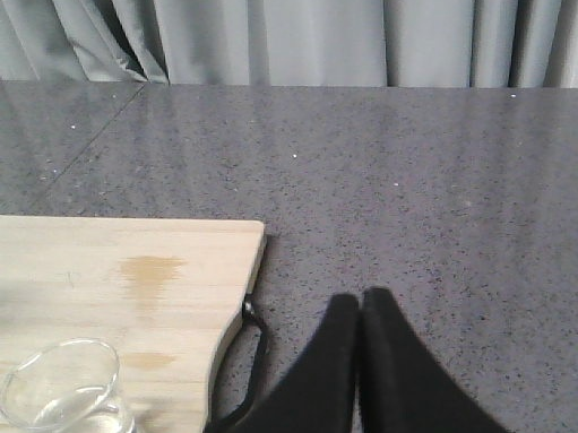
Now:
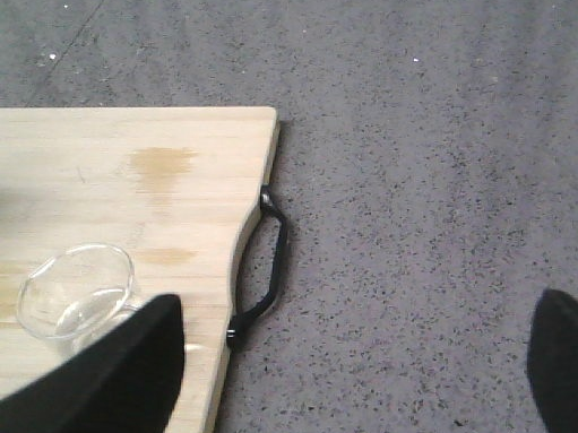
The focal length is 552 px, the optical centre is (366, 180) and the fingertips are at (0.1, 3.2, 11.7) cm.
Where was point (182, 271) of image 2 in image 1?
[161, 375]
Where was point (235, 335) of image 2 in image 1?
out of view
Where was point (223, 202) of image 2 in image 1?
[206, 309]
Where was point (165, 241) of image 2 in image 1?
[147, 345]
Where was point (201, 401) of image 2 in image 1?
out of view
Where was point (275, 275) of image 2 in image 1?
[252, 383]
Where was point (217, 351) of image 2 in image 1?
out of view
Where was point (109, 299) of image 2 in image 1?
[90, 397]
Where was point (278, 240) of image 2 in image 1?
[258, 348]
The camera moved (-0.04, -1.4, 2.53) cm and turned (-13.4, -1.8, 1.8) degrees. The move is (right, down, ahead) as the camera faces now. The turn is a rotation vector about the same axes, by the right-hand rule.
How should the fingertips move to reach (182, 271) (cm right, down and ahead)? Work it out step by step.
In image 1: (161, 375)
Lens distortion: small, but the point shifts too little to triangulate reliably
Depth ≈ 31.6 cm
Right of the camera = (x − centre x) × depth / focal length = (182 − 366) × 31.6 / 552 = -10.5 cm
Down from the camera = (y − centre y) × depth / focal length = (271 − 180) × 31.6 / 552 = 5.2 cm
Offset = (right, down, depth) − fingertips = (-10.5, 5.2, 31.6) − (0.1, 3.2, 11.7) = (-10.6, 2.0, 19.9) cm
Between the fingers? no
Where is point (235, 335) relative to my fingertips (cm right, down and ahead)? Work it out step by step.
In image 1: out of view, so can't triangulate
Depth ≈ 29.1 cm
Right of the camera = (x − centre x) × depth / focal length = (235 − 366) × 29.1 / 552 = -6.9 cm
Down from the camera = (y − centre y) × depth / focal length = (335 − 180) × 29.1 / 552 = 8.2 cm
Offset = (right, down, depth) − fingertips = (-6.9, 8.2, 29.1) − (0.1, 3.2, 11.7) = (-7.0, 5.0, 17.4) cm
Between the fingers? no
